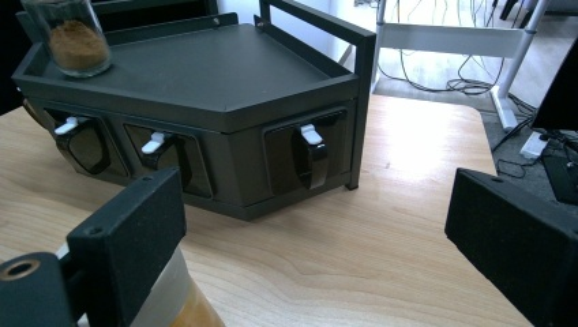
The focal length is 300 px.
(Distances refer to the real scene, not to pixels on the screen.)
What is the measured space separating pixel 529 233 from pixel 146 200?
92 mm

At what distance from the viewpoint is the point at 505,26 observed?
8.422 ft

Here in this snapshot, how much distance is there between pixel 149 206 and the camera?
0.247 feet

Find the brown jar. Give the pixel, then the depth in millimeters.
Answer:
[70, 36], 263 millimeters

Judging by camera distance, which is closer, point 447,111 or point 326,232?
point 326,232

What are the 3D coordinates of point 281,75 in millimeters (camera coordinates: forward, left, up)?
(281, 7, 84)

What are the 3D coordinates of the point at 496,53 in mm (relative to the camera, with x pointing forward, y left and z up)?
(1659, -1172, 620)

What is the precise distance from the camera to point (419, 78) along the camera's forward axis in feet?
6.87

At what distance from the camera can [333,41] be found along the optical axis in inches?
77.50

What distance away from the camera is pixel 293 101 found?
20.8 centimetres

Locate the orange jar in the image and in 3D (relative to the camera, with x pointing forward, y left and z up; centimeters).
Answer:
[184,301], at (12.9, 4.6, -6.1)

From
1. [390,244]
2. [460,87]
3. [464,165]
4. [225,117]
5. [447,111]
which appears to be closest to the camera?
[225,117]

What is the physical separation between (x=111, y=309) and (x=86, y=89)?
0.23 m

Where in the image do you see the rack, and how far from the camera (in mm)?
(206, 75), 286 mm

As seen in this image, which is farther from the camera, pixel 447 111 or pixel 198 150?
pixel 447 111

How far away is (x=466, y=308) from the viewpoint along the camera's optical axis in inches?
7.68

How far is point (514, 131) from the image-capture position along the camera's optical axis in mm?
1372

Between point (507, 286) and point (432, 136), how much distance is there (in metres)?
0.30

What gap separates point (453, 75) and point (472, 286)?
7.456 ft

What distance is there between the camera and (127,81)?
28.2 cm
